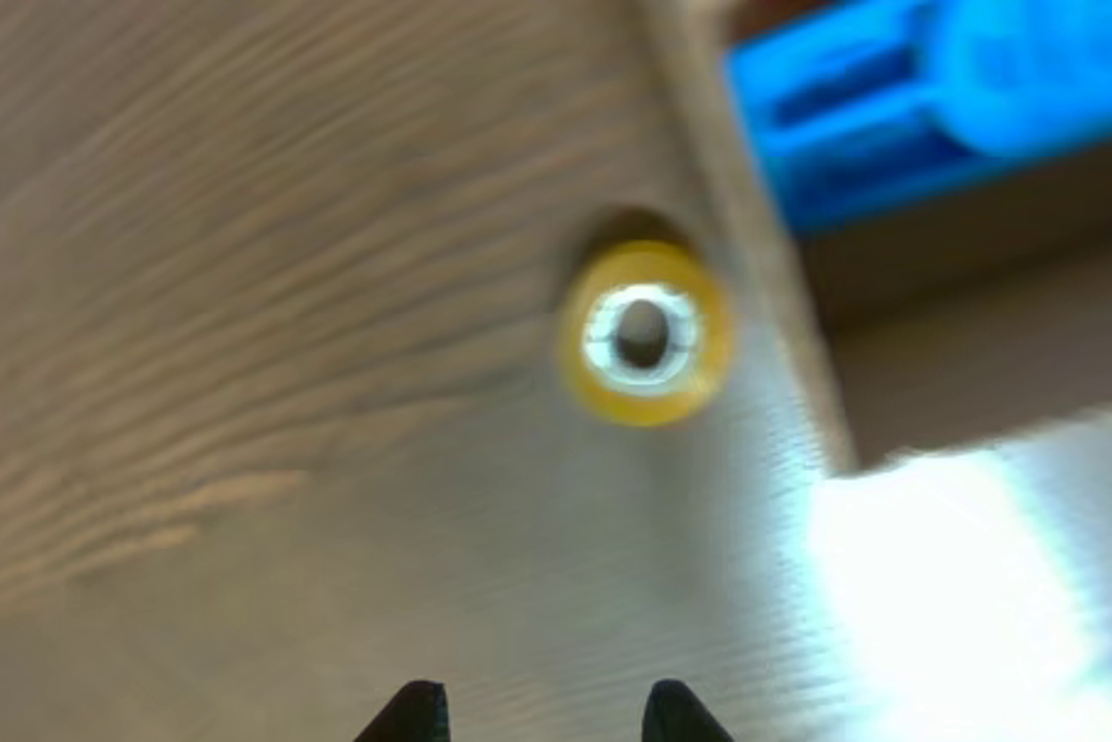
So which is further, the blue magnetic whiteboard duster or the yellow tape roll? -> the yellow tape roll
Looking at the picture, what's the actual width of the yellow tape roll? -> 54 millimeters
